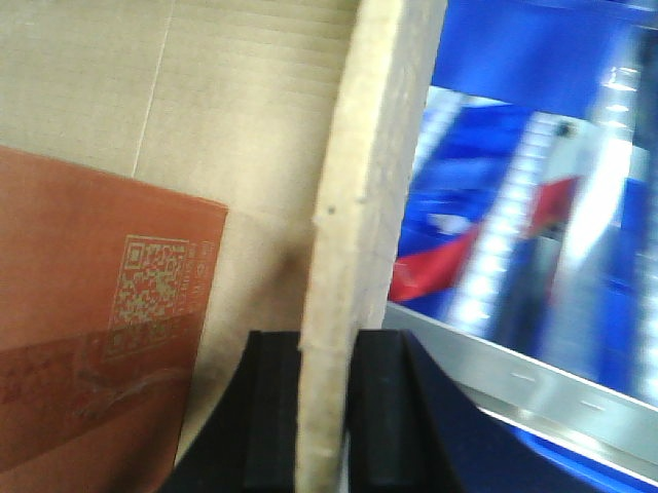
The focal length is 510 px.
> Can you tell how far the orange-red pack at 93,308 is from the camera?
147 millimetres
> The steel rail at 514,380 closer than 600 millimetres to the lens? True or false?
true
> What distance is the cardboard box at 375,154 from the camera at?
82 millimetres
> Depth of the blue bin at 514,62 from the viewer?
696 millimetres
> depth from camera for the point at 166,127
278 millimetres
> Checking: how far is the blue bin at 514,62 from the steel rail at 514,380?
470 millimetres
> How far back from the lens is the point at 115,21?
289 millimetres
